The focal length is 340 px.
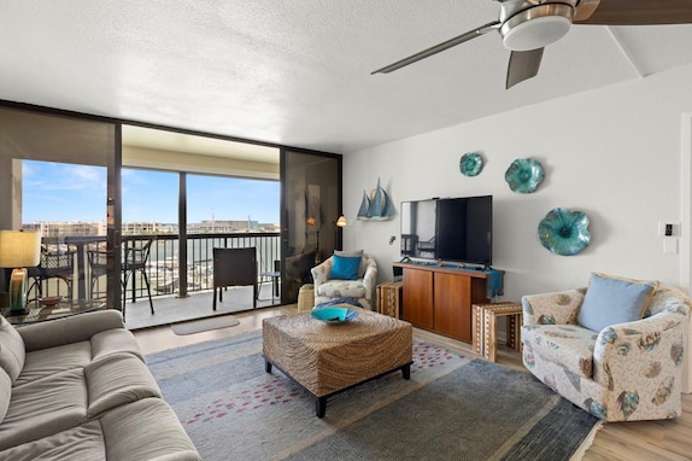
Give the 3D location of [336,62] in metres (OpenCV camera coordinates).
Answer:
(-0.06, -1.18, 2.35)

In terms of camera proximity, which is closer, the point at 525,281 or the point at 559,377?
the point at 559,377

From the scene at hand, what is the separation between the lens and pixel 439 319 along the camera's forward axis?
3573 millimetres

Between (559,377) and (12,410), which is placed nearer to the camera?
(12,410)

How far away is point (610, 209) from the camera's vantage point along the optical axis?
2.79m

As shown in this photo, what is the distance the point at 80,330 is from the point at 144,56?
1874mm

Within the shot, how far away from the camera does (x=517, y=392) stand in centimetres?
234

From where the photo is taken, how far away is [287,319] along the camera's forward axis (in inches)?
108

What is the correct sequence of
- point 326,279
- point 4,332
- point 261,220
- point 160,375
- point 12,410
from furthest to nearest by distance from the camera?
point 261,220 > point 326,279 > point 160,375 > point 4,332 > point 12,410

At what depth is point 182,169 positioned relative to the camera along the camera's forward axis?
5484 millimetres

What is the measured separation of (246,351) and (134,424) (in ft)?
6.22

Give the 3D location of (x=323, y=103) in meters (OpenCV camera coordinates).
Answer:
(-0.21, -1.20, 3.17)

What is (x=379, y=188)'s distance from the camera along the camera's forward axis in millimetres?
4766

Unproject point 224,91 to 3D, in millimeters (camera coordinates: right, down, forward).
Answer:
(-1019, -1175, 2853)

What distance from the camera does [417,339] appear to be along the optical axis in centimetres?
344

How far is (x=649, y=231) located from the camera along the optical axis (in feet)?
8.52

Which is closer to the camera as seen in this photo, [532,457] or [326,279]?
[532,457]

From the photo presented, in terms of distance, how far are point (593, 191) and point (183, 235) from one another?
550cm

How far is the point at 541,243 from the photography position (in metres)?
3.17

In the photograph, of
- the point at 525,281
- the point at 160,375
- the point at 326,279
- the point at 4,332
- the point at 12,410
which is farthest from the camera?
the point at 326,279

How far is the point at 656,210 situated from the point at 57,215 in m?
5.32

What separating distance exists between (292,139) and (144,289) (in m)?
3.48

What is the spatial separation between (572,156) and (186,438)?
3442 millimetres
